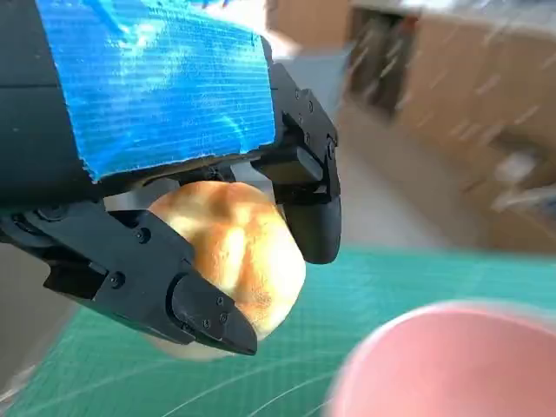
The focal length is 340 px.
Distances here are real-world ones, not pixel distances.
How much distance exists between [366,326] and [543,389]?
0.140 meters

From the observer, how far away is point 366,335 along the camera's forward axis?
31.6 cm

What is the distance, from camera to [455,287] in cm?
37.5

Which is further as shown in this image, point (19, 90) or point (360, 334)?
point (360, 334)

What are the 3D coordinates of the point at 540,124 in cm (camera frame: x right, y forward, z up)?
(113.1, 144.5, 36.9)

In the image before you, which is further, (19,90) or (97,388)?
(97,388)

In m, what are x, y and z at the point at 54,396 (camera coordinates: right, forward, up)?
(-0.165, 0.250, -0.138)

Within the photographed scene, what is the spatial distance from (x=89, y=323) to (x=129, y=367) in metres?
0.064

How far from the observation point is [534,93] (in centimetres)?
146.5

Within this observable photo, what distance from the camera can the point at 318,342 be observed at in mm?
306

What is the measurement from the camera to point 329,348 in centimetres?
30.1

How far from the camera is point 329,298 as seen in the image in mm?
353

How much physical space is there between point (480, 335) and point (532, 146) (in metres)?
1.643

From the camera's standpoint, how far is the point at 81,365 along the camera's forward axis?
0.271 metres

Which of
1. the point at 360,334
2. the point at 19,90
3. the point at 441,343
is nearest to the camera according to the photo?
the point at 19,90

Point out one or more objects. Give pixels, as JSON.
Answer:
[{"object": "round bun", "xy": [230, 252]}]

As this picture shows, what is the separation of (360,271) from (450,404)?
177 millimetres

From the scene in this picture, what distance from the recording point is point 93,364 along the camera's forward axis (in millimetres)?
272
